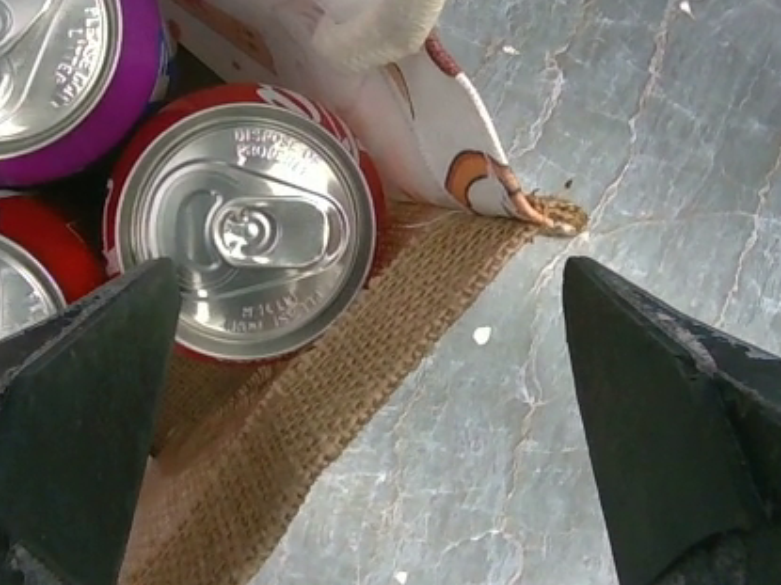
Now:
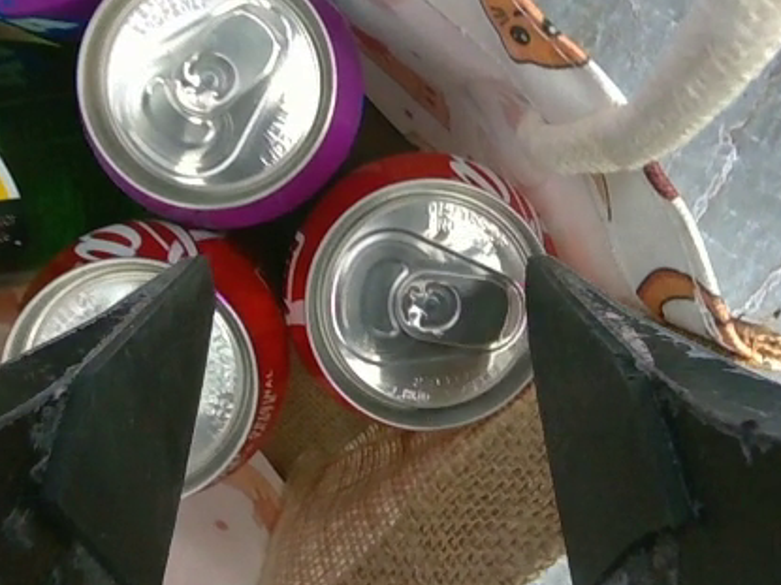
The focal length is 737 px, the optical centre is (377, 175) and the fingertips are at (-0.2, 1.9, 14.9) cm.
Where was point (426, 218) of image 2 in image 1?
[234, 145]
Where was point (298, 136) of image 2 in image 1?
[88, 74]
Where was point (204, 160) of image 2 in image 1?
out of view
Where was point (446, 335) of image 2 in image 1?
[269, 259]
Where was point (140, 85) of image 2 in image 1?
out of view
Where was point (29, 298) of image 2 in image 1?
out of view
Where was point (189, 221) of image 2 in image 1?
out of view
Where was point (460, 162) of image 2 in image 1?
[267, 89]
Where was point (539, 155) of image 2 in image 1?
[332, 55]
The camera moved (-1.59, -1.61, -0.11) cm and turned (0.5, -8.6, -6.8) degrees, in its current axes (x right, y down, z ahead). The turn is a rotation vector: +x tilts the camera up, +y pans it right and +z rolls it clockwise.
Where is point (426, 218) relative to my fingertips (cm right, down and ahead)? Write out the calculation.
In image 1: (234, 145)
Lens distortion: small
With the camera's turn undone = (234, 145) rotated by (-0.5, 8.6, 6.8) degrees = (350, 142)
Parallax in x = 350 - 426 = -76 px
Pixels from centre = 350 - 377 = -27 px
Depth = (focal length * move right - pixels from centre * move ahead) / parallax = (737 * (-1.59) - (-27) * (-0.11)) / (-76) = (-1171.83 - 2.97) / (-76) = -1174.8 / (-76) = 15.5 cm
Right of the camera = (x - centre x) * depth / focal length = (426 - 377) * 15.5 / 737 = 1.0 cm
Down from the camera = (y - centre y) * depth / focal length = (218 - 175) * 15.5 / 737 = 0.9 cm
Offset = (right, down, depth) - fingertips = (1.0, 0.9, 15.5) - (-0.2, 1.9, 14.9) = (1.2, -1.0, 0.6) cm
Between the fingers? maybe
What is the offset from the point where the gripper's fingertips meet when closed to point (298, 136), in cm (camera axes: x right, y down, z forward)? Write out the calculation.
In image 1: (88, 74)
Lens distortion: small
With the camera's turn undone = (88, 74) rotated by (-0.5, 8.6, 6.8) degrees = (222, 59)
Parallax in y = 59 - 136 = -77 px
Pixels from centre = 59 - 175 = -116 px
Depth = (focal length * move down - pixels from centre * move ahead) / parallax = (737 * (-1.61) - (-116) * (-0.11)) / (-77) = (-1186.57 - 12.76) / (-77) = -1199.33 / (-77) = 15.6 cm
Right of the camera = (x - centre x) * depth / focal length = (298 - 377) * 15.6 / 737 = -1.7 cm
Down from the camera = (y - centre y) * depth / focal length = (136 - 175) * 15.6 / 737 = -0.8 cm
Offset = (right, down, depth) - fingertips = (-1.7, -0.8, 15.6) - (-0.2, 1.9, 14.9) = (-1.5, -2.7, 0.7) cm
Between the fingers? no
